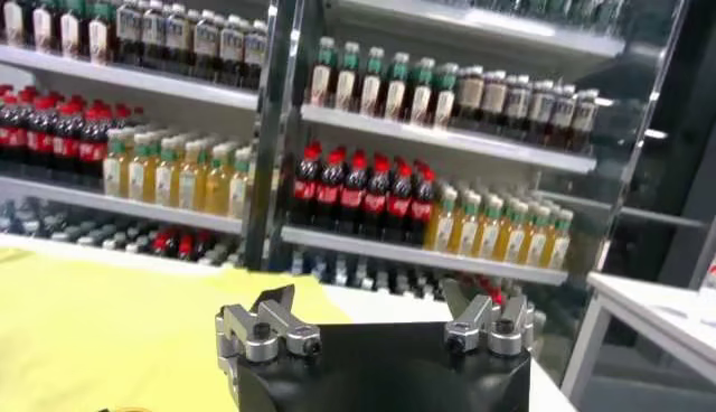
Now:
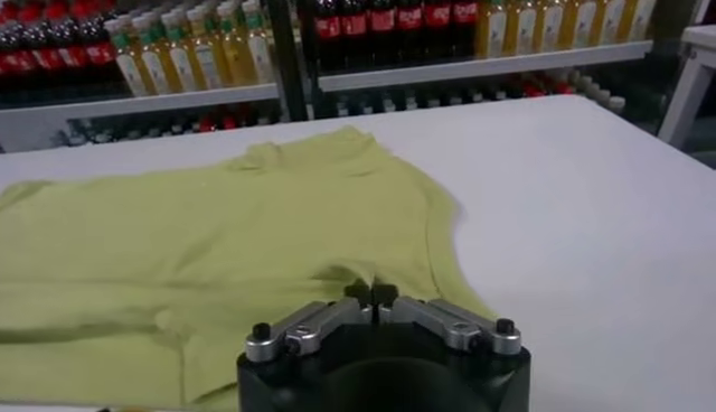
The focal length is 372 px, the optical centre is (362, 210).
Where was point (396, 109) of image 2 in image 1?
[347, 272]
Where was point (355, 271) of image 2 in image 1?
hidden
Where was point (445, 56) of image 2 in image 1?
[398, 239]
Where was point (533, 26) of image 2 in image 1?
[473, 236]
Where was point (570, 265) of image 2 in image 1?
out of view
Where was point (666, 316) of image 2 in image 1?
out of view
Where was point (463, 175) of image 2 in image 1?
hidden
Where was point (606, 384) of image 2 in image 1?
out of view
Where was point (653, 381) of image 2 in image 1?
out of view
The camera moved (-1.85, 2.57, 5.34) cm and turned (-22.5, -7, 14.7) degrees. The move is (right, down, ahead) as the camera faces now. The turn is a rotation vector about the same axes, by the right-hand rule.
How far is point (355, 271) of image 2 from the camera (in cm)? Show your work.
In image 1: hidden, so can't triangulate
Estimated depth ≈ 28.1 cm
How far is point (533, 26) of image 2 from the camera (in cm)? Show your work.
In image 1: (473, 236)
Lens distortion: small
Corrected for the turn = (473, 236) rotated by (22.5, 7, -14.7) degrees = (518, 45)
Disparity in y = 45 - 26 = 19 px
Pixels from centre = 45 - 210 = -165 px
Depth = (focal length · move down - pixels from centre · move ahead) / disparity = (372 · 2.57 - (-165) · 5.34) / 19 = (956.04 - (-881.1)) / 19 = 1837.14 / 19 = 96.7 cm
